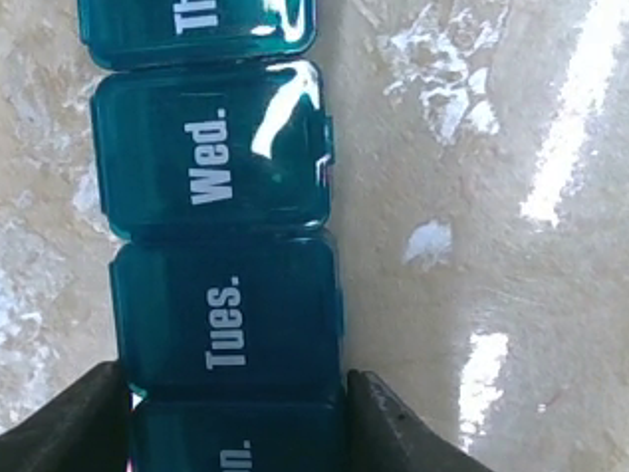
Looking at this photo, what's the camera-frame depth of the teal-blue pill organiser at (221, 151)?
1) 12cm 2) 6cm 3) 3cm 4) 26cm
1) 12cm
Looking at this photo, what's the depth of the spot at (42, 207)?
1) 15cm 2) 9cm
1) 15cm
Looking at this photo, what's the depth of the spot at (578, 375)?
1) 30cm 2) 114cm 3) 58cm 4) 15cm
4) 15cm
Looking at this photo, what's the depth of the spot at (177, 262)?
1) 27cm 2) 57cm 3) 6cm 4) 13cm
4) 13cm
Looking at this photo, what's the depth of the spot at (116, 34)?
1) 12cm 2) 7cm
1) 12cm
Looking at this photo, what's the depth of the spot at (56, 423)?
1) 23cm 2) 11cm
2) 11cm
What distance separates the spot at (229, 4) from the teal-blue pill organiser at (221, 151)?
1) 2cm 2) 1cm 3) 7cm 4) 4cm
1) 2cm
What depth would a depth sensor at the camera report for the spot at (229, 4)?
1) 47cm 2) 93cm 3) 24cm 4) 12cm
4) 12cm
